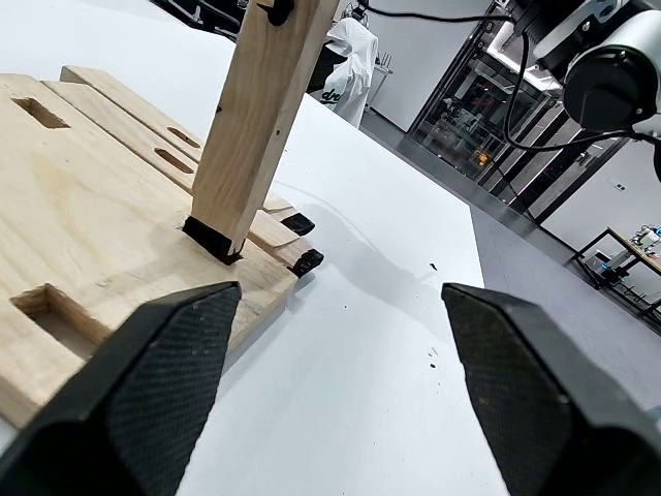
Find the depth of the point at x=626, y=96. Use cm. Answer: 22.7 cm
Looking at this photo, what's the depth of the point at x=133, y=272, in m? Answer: 0.146 m
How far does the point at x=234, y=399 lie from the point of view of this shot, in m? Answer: 0.151 m
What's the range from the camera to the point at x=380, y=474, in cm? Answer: 16.0 cm
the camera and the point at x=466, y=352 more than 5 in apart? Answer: no
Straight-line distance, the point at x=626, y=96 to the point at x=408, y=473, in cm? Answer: 30.0 cm
